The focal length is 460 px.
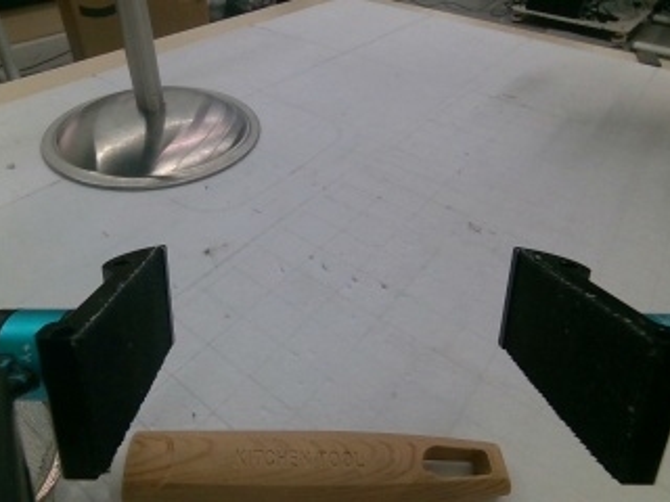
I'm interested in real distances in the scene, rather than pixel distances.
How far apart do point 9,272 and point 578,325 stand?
0.755 feet

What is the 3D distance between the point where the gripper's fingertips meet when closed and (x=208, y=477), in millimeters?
71

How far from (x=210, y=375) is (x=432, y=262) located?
124 millimetres

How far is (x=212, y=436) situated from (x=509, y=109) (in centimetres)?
35.3

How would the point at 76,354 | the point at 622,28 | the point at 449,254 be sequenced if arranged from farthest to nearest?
the point at 622,28
the point at 449,254
the point at 76,354

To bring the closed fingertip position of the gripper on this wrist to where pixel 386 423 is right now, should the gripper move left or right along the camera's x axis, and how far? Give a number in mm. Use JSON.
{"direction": "right", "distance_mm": 19}

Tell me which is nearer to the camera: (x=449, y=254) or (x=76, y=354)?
(x=76, y=354)

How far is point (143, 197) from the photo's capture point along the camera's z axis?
0.835ft

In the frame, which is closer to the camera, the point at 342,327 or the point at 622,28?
the point at 342,327

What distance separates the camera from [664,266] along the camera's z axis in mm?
253

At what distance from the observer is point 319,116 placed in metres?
0.353

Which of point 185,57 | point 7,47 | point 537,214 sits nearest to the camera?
point 537,214

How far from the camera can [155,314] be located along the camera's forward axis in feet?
0.314

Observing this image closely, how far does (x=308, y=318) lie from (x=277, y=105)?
8.61 inches

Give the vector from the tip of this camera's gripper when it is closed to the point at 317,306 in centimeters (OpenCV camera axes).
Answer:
(-0.8, 1.8, 9.3)

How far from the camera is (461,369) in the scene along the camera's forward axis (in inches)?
7.47

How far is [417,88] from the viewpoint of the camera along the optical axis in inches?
16.01

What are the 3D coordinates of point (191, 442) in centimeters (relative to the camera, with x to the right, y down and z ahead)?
(-4.4, 5.9, 13.5)

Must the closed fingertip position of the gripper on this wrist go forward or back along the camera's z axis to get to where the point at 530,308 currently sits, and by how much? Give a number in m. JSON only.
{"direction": "back", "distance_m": 0.019}

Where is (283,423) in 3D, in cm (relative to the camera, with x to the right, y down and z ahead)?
(-1.9, 6.3, 16.3)

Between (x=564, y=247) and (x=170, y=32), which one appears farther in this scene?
(x=170, y=32)

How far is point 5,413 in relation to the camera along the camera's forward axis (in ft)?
0.173

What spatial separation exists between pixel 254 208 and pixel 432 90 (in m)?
0.229

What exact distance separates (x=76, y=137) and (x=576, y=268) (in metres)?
0.302

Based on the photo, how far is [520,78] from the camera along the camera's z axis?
0.443m

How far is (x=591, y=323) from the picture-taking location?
7.9 cm

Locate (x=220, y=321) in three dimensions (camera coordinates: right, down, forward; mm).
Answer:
(-50, 31, 195)
